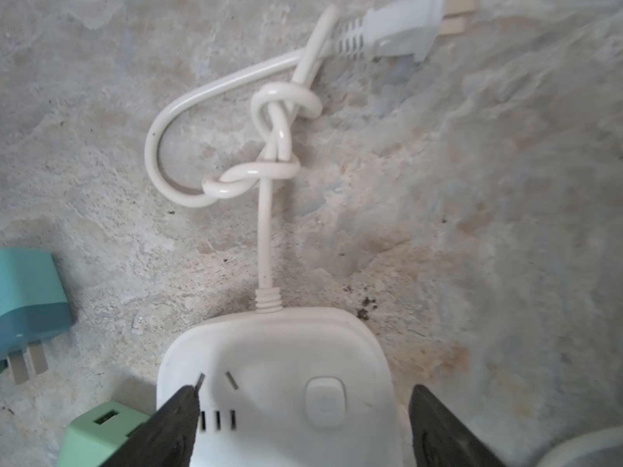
How far does the camera sit from the blue socket block at (x=8, y=302), in centimetres? Roughly is fine.
Roughly 13 centimetres.
how do i move the hand so it points straight at the light green block at (x=94, y=440), left/right and up/down
(in centimetres) Roughly is fine.
Left 9 centimetres; down 4 centimetres.
In the approach direction, what's the distance between the fingertips and the light green block at (x=94, y=440), in centimetres? Roughly is fine.
Roughly 1 centimetre.
Must the end effector translate rightward to align with the blue socket block at (x=8, y=302)? (yes/no)
No.
